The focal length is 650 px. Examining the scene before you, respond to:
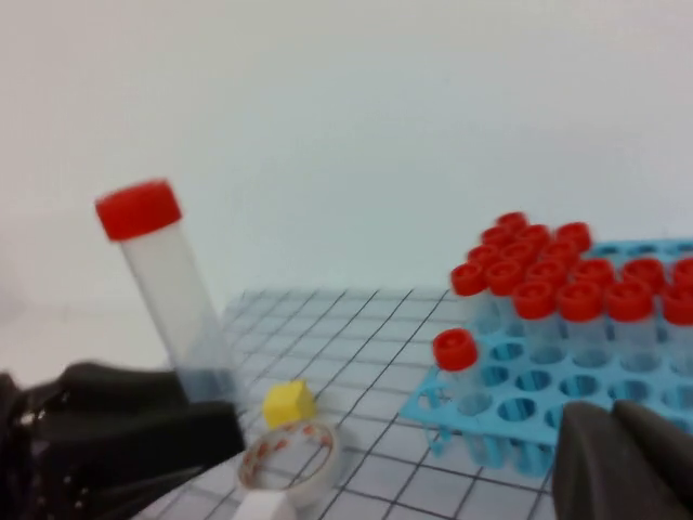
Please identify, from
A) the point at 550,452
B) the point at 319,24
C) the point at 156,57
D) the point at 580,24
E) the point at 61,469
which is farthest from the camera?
the point at 156,57

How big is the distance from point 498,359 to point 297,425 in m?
0.179

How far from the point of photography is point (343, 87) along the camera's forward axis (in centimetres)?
66.6

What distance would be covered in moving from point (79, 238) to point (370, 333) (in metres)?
0.581

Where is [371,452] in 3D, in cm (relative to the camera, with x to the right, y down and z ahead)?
(2.7, 14.8, 52.6)

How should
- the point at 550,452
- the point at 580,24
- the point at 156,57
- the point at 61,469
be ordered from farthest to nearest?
1. the point at 156,57
2. the point at 580,24
3. the point at 550,452
4. the point at 61,469

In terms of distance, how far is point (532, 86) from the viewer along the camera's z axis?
0.577 m

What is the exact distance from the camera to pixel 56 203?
3.358 feet

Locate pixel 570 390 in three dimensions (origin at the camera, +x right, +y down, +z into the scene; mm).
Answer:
(158, 83, 448)

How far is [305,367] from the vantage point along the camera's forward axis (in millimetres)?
669

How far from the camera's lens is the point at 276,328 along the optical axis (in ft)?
2.516

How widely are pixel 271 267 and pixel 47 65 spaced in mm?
392

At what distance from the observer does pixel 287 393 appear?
1.876ft

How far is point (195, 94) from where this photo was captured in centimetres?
76.7

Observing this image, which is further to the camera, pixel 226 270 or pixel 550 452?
pixel 226 270

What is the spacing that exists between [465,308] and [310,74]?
0.305 m

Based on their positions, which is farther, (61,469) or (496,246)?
(496,246)

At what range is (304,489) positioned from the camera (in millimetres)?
489

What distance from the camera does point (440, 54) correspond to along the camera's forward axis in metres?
0.600

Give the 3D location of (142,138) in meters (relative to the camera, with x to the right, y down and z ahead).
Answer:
(-0.253, -0.168, 0.850)

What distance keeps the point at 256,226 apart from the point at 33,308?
0.540m

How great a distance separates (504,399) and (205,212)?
535 mm

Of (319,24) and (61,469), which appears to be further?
(319,24)
